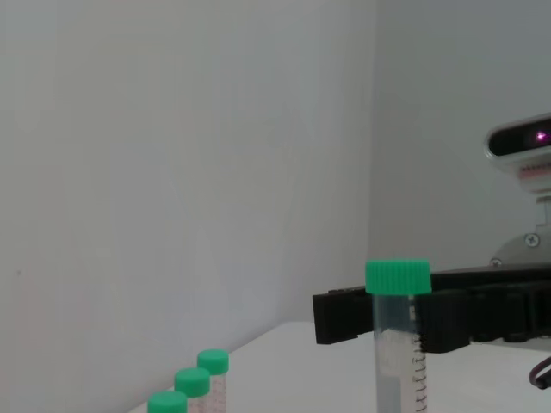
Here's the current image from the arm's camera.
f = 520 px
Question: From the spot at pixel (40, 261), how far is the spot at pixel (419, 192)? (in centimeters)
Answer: 78.4 centimeters.

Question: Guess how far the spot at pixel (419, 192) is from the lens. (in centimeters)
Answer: 106.4 centimeters.

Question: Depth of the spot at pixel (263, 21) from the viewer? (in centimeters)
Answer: 76.2 centimeters.

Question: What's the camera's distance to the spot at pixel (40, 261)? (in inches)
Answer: 18.5 inches.

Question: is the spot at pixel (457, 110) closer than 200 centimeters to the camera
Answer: Yes.

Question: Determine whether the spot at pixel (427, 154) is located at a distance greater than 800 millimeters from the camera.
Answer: Yes.

